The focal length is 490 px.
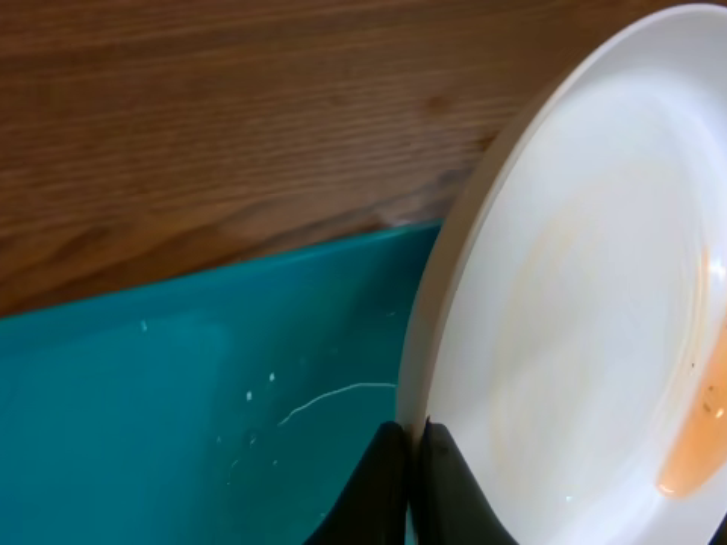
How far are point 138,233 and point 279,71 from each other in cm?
11.0

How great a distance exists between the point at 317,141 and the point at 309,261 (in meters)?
0.065

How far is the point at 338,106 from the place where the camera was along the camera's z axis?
0.261m

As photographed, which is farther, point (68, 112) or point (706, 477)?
point (68, 112)

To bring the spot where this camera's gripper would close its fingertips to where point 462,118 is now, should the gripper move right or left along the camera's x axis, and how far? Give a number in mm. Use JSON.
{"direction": "right", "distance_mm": 45}

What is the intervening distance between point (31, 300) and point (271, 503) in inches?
6.03

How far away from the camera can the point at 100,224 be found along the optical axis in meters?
0.257

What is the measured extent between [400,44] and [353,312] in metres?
0.146

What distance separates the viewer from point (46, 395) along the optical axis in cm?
24.9

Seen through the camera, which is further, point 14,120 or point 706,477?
point 14,120

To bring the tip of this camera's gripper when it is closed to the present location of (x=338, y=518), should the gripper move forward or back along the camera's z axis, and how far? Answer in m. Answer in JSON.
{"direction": "back", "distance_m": 0.034}

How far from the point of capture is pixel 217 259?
0.256 meters

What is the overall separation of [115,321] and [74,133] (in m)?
0.097

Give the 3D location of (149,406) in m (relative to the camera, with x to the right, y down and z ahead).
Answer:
(-0.103, 0.065, 0.249)

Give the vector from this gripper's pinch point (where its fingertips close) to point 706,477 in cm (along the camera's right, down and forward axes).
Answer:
(11.1, 3.8, 6.5)

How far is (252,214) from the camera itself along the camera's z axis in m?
0.257

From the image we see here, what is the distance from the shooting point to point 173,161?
259mm

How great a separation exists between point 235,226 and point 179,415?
0.317 feet

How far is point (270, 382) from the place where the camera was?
250 mm

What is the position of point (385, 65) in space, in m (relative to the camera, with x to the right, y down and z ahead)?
(0.012, -0.111, 0.263)

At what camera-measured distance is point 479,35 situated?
0.264 metres

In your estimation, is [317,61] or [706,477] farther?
[317,61]

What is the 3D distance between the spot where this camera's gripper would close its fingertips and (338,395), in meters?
0.158

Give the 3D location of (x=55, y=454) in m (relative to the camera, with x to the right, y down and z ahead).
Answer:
(-0.146, 0.087, 0.247)

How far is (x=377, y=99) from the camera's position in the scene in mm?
262
